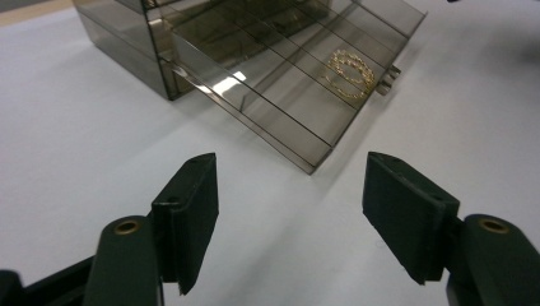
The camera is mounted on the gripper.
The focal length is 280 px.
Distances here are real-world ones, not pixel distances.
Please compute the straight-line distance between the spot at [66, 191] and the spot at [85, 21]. 17.3 centimeters
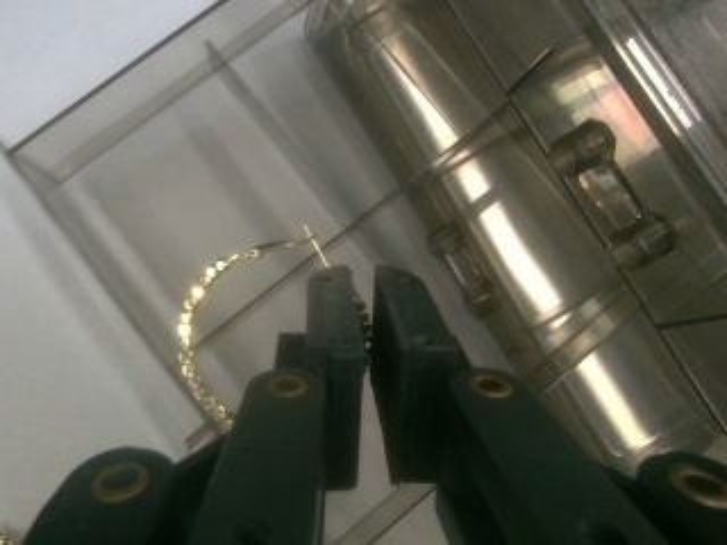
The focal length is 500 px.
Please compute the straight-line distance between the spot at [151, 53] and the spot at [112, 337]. 11.1 centimeters
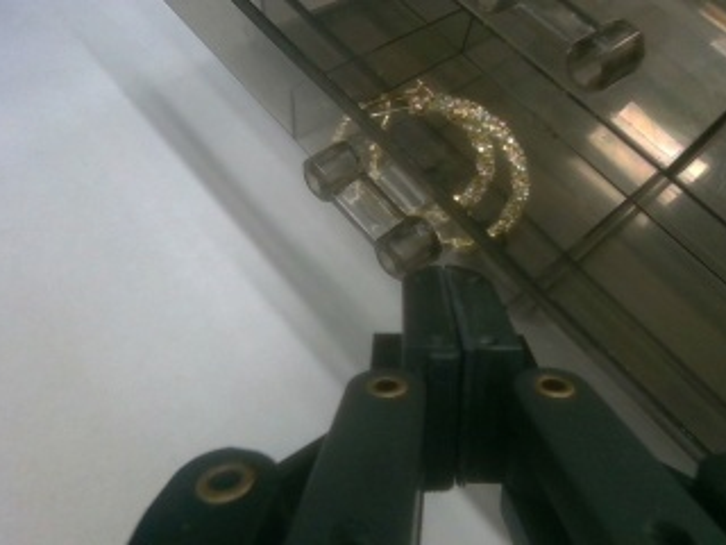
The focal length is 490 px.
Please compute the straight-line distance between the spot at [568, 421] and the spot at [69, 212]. 16.2 centimeters
